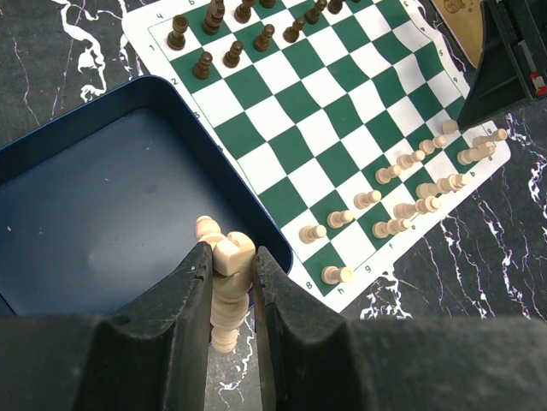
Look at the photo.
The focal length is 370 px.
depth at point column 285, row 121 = 0.364 m
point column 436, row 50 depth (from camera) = 0.459 m
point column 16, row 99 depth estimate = 0.277 m
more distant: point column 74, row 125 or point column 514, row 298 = point column 514, row 298
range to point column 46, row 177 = 0.272 m
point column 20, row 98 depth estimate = 0.279 m
